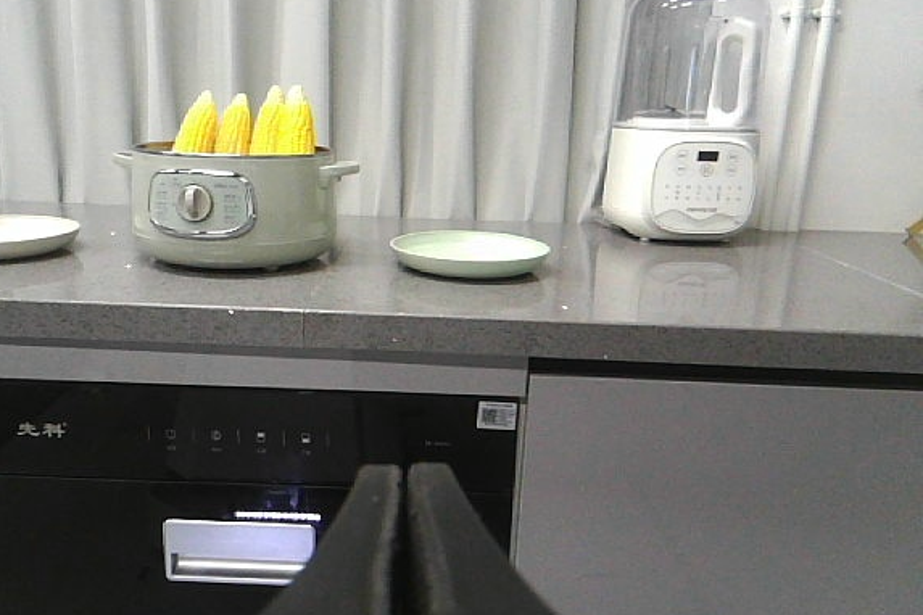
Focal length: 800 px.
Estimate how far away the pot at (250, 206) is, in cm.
93.0
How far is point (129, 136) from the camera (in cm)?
139.8
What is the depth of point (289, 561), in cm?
90.9
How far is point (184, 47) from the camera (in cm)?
135.3
